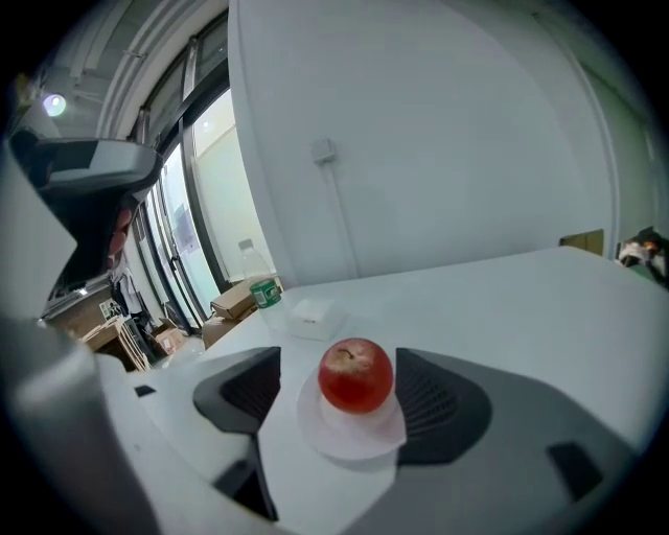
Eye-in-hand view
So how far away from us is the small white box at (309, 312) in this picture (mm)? I'd estimate 300 millimetres.
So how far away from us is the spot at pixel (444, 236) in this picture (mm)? I'd estimate 514 millimetres.
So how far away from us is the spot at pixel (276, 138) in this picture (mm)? I'd estimate 527 millimetres.
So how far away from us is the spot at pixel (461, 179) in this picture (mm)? I'd estimate 430 millimetres.
